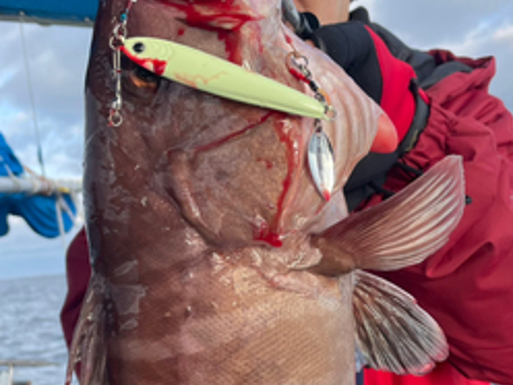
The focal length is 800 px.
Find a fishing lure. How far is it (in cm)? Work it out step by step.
Location: (222, 77)
Opposite edges: (123, 44), (334, 116)
Span in the image = √((334 - 123)² + (116 - 44)²) = 223 px
Actual span ≈ 14.4 cm
Depth = focal length · actual span / span in the image = 800 · 14.4 / 223 = 51.7 cm
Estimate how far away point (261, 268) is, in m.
0.556
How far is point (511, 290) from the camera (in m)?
0.713
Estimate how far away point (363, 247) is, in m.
0.565
